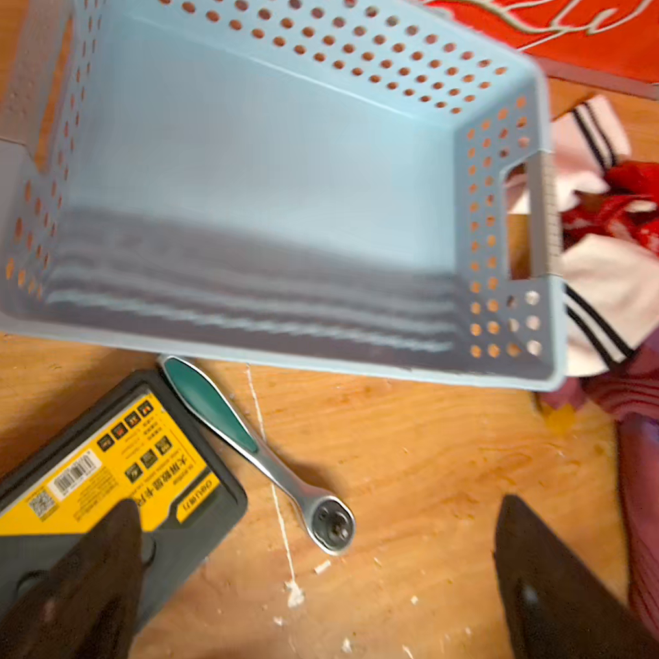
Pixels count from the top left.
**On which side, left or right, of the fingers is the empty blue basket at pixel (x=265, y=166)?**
left

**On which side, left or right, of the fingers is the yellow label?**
left

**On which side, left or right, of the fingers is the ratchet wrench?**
left

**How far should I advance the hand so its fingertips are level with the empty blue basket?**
0.227 m

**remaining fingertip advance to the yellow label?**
0.070 m

